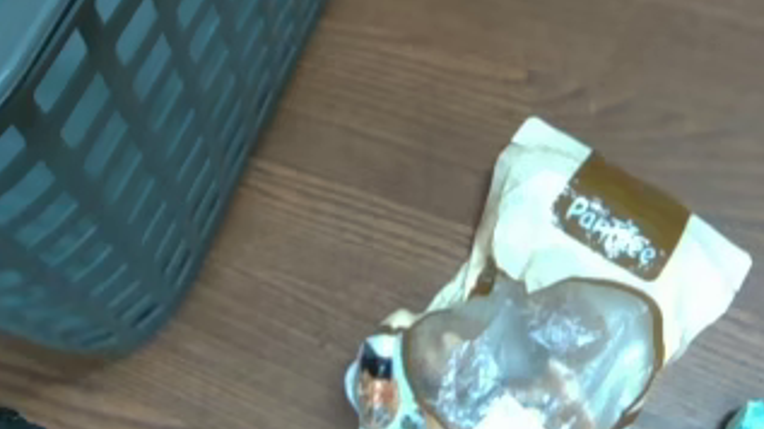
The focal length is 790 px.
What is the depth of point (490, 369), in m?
0.39
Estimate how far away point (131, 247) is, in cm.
33.0
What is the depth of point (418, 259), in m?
0.46
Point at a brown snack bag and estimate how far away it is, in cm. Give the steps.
Position in the image: (500, 382)
Edges: (440, 292), (630, 423)
Size in pixels = √((630 - 440)² + (423 - 292)²) = 231 px
Actual size ≈ 12.2 cm
Depth = focal length × actual size / size in pixels = 790 × 12.2 / 231 = 41.7 cm
